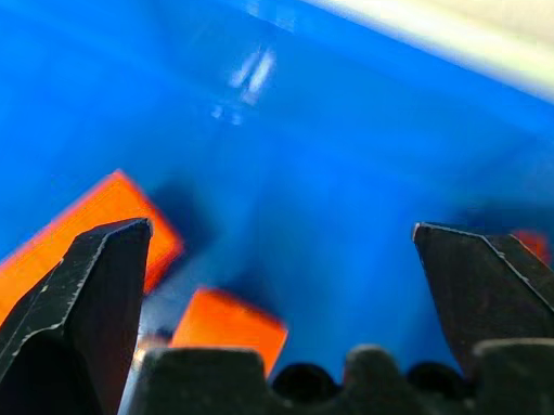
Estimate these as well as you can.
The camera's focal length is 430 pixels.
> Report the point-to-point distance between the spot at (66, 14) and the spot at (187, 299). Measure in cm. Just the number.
11.8
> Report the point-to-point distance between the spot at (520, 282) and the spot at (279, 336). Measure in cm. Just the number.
7.0
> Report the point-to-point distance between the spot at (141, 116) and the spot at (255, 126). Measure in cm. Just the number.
4.4
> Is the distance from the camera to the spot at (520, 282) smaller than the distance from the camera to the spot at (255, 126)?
yes
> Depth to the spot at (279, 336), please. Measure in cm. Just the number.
12.2
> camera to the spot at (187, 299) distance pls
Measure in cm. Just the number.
14.8
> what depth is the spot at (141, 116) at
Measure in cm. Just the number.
16.4
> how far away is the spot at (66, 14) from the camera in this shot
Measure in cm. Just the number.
16.1
